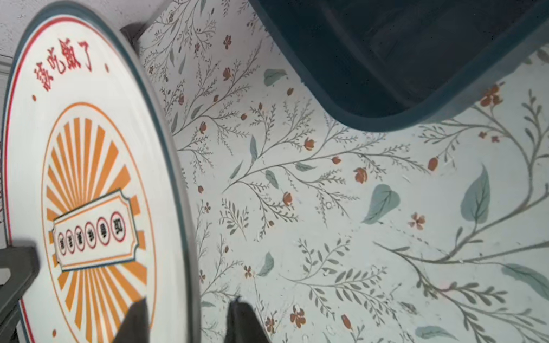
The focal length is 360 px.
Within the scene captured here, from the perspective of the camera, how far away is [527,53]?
21.2cm

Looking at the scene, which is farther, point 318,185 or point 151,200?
point 318,185

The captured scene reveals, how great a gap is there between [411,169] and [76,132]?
22.7cm

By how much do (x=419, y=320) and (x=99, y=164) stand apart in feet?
0.761

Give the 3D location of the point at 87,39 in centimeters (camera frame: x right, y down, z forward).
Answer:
(-7.1, -4.7, 12.3)

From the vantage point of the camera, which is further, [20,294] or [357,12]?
[357,12]

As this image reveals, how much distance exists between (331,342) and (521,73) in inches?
8.69

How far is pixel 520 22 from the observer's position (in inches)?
6.99

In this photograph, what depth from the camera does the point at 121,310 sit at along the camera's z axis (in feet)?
0.482

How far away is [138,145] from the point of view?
0.119 m

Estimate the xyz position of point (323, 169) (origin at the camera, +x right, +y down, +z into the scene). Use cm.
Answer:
(3.9, -0.4, 33.6)

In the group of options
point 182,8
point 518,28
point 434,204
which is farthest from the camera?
point 182,8

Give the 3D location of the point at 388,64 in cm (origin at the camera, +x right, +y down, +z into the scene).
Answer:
(8.3, -7.8, 29.3)

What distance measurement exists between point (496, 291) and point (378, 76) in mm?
144

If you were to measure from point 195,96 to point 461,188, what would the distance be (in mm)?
328

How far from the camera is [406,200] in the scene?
0.944 feet

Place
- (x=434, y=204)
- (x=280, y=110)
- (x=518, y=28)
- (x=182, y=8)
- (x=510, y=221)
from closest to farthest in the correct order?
(x=518, y=28) → (x=510, y=221) → (x=434, y=204) → (x=280, y=110) → (x=182, y=8)

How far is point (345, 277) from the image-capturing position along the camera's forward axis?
31.9cm

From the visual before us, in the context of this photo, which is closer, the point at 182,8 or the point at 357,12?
the point at 357,12

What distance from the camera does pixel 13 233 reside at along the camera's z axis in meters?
0.197

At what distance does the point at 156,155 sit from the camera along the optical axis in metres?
0.109

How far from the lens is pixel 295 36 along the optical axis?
283mm

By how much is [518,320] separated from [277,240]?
177mm
